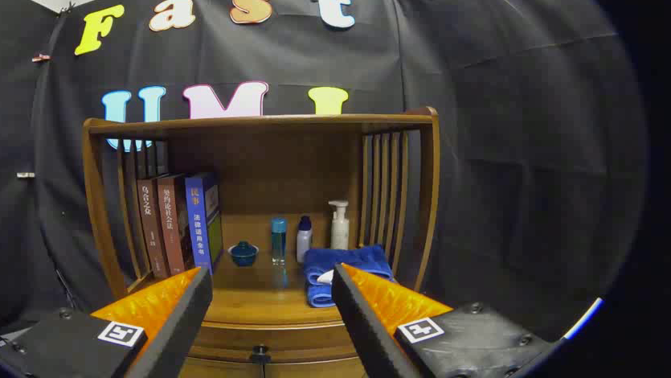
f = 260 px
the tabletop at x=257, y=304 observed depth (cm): 43.8
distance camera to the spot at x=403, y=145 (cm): 48.6
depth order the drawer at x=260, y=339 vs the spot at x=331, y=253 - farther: spot at x=331, y=253
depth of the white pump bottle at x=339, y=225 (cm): 63.3
